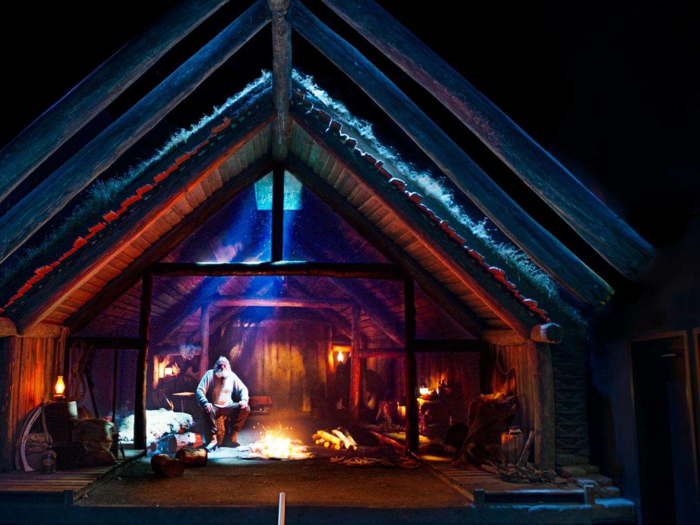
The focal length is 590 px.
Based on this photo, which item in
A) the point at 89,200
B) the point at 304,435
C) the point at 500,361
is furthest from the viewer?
the point at 304,435

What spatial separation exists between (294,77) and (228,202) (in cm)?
343

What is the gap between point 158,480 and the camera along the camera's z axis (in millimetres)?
7054

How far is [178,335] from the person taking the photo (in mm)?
13966

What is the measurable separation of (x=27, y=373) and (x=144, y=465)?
84.1 inches

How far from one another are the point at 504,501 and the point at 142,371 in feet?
17.5

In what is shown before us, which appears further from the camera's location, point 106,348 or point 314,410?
point 314,410

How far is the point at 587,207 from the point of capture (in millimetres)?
5323

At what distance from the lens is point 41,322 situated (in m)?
7.08

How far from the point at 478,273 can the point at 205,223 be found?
16.5ft

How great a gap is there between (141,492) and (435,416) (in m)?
6.05

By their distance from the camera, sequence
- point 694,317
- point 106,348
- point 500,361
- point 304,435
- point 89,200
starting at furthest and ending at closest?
point 304,435, point 106,348, point 500,361, point 89,200, point 694,317

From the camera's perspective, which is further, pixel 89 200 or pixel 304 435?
pixel 304 435

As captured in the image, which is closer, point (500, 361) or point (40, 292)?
point (40, 292)

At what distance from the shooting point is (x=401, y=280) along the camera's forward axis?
9.73m

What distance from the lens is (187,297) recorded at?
490 inches

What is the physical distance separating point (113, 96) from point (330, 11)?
3507 millimetres

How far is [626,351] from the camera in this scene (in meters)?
6.37

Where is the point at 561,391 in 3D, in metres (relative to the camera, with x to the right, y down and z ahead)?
(2.42, 1.48, 7.06)

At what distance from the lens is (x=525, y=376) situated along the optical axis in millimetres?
7309

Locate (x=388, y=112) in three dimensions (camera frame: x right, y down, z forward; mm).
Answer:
(366, -1489, 5836)

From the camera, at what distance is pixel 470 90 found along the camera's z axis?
5.04 meters

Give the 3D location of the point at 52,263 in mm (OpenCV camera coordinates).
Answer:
(-3277, 12, 6238)
